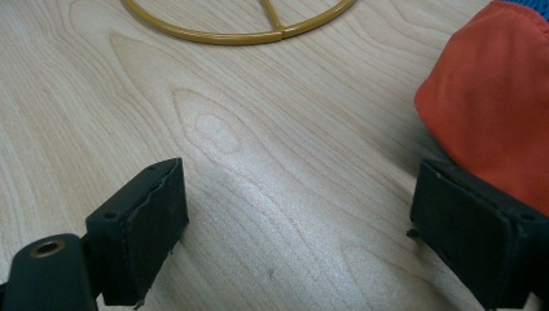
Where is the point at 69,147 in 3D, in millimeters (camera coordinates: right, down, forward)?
(-84, -3, 115)

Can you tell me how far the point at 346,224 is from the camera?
0.323 feet

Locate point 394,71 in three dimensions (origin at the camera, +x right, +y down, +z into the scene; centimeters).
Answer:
(5.7, -4.0, 13.3)

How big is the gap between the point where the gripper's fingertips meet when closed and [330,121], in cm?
2.7

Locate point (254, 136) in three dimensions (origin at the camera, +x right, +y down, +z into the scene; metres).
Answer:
(-0.008, -0.008, 0.117)

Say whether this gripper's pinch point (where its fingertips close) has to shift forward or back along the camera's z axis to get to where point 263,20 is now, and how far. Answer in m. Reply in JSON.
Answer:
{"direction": "forward", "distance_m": 0.041}

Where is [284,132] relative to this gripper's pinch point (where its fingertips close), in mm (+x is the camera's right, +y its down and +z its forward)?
(-5, -16, 5)

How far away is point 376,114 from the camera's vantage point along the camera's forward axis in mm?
121

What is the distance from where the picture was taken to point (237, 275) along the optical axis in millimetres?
91

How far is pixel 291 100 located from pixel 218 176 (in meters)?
0.047

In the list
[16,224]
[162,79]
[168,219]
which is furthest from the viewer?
[162,79]

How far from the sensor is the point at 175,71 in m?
0.135

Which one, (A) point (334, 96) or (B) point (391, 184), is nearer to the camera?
(B) point (391, 184)

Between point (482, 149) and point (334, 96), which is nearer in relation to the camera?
point (482, 149)

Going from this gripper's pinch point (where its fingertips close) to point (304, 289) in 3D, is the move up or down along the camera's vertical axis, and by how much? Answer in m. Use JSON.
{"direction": "down", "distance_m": 0.036}

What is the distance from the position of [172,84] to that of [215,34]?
0.035 m

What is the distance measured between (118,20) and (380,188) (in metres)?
0.160

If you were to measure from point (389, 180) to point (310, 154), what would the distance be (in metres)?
0.031

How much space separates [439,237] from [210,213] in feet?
0.237

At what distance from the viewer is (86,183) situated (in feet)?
0.351

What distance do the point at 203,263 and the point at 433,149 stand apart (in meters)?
0.097

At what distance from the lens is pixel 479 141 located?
8.7 centimetres

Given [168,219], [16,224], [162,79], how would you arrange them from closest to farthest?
[168,219] → [16,224] → [162,79]

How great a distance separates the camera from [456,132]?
8.9 centimetres

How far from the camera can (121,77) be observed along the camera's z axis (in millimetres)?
133

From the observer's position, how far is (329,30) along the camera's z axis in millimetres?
149
